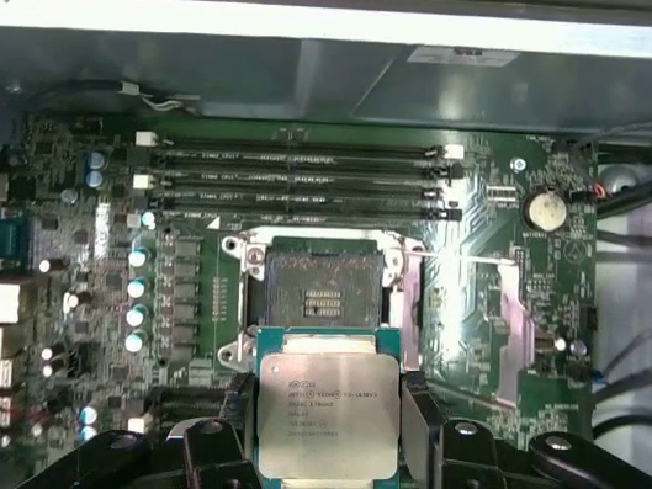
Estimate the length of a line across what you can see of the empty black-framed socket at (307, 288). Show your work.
Physical span ≈ 5.8 cm
Endpoints: (264, 288), (380, 290)
Span in pixels = sqrt((380 - 264)^2 + (290 - 288)^2) = 116 px
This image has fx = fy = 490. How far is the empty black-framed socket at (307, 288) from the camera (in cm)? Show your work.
Depth = focal length * physical span / span in pixels = 490 * 5.8 / 116 = 24.5 cm
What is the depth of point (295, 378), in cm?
14.8
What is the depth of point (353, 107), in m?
0.215
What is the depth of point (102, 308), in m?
0.243
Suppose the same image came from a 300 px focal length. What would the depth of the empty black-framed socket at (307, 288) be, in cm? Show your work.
Depth = focal length * physical span / span in pixels = 300 * 5.8 / 116 = 15.0 cm
